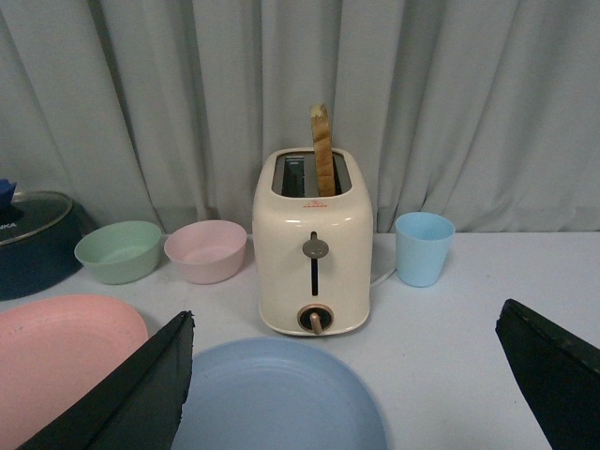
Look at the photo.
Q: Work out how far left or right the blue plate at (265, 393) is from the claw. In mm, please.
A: 43 millimeters left to line up with the blue plate at (265, 393).
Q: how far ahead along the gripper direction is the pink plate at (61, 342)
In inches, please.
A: Roughly 8.9 inches.
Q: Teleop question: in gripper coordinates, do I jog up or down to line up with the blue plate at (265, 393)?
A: In the gripper frame, the vertical direction toward the blue plate at (265, 393) is down.
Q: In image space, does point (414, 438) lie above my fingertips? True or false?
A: False.
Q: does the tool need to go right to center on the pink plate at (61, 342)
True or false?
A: False
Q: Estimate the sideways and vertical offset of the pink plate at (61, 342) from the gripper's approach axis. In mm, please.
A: Aligning the claw with the pink plate at (61, 342) in the gripper's own frame takes 284 millimeters left and 256 millimeters down.
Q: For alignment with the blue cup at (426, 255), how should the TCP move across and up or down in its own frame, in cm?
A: To line the gripper up with the blue cup at (426, 255) in its own frame, it should move 14.9 centimeters right and 19.4 centimeters down.
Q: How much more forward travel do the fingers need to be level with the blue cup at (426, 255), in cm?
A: 31.5 centimeters more.
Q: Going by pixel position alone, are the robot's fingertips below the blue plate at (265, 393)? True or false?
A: False.
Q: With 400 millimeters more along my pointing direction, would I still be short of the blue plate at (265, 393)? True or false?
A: False
